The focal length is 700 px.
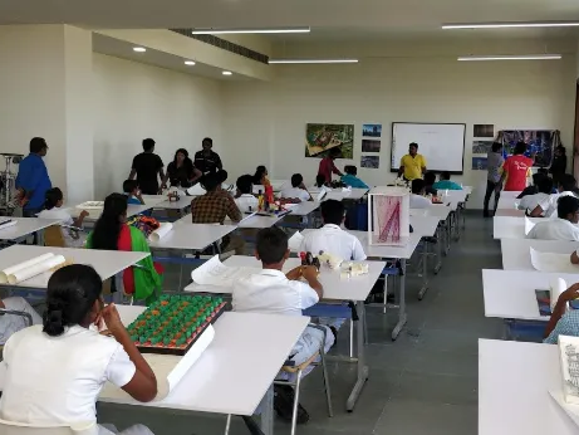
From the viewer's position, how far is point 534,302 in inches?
125

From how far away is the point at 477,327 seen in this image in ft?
17.4

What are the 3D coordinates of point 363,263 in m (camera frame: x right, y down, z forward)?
(0.44, 0.27, 4.09)

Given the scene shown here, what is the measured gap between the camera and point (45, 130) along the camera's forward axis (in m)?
8.47

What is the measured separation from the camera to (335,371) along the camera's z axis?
4338mm

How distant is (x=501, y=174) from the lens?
11.6 m

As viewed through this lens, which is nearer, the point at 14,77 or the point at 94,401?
the point at 94,401

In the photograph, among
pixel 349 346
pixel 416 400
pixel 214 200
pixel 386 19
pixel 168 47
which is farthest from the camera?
pixel 168 47

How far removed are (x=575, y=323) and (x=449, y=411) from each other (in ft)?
4.51

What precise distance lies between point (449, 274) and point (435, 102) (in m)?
6.89

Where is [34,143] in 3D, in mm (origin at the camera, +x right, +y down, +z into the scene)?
(-2642, -764, 7465)

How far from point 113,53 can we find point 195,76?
3226 millimetres

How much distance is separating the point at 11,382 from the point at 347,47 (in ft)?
41.0

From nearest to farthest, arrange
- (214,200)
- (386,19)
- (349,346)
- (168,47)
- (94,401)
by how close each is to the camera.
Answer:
(94,401) < (349,346) < (214,200) < (386,19) < (168,47)

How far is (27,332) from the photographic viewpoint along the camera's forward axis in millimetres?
2083

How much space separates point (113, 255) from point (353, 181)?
6.98 meters

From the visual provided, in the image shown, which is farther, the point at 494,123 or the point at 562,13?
the point at 494,123

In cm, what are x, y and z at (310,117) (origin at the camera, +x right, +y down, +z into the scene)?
(44, -204, 1431)

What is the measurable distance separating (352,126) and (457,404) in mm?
10630

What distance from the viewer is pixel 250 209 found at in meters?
7.08

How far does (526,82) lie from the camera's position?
42.1 ft

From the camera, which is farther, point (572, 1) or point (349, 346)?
point (572, 1)

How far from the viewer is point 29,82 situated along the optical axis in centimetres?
843
